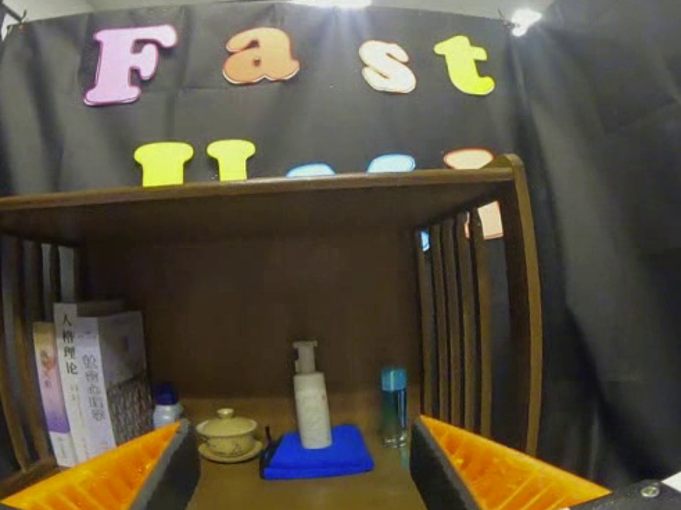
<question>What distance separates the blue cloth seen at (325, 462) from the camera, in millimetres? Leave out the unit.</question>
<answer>530</answer>
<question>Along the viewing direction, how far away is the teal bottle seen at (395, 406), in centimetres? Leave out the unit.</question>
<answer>60.3</answer>
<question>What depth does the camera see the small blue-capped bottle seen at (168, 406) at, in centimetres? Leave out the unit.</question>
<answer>54.2</answer>
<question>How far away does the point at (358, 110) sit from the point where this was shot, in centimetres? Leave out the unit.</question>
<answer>128.3</answer>
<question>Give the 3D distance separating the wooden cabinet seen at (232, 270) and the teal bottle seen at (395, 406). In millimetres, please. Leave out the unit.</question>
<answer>337</answer>
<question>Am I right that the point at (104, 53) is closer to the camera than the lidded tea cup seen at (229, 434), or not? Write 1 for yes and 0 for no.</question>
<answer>0</answer>
